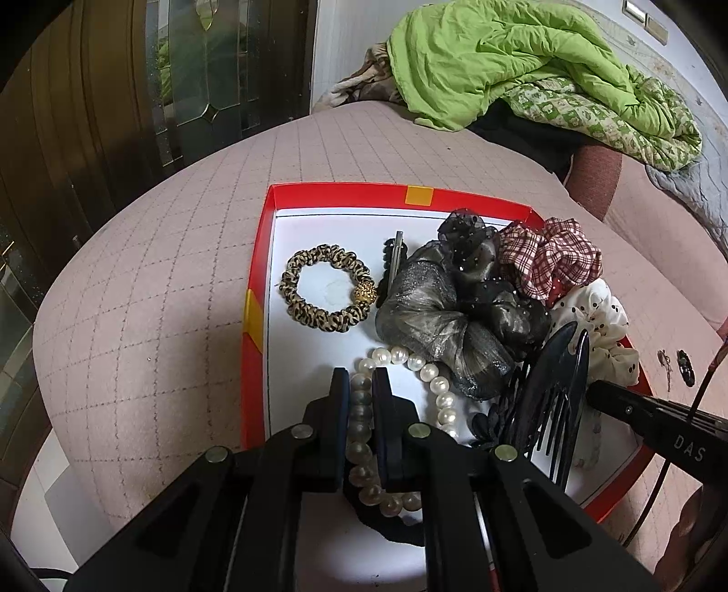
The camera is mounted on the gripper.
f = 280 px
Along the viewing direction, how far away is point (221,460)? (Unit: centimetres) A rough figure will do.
Looks like 6 centimetres.

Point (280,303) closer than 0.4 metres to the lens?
yes

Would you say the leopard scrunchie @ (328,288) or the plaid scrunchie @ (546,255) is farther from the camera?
That's the leopard scrunchie.

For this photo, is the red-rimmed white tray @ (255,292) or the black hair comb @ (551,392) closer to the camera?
The black hair comb.

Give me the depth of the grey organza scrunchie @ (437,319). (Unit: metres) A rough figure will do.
I'd estimate 0.12 metres.

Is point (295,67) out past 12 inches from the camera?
yes

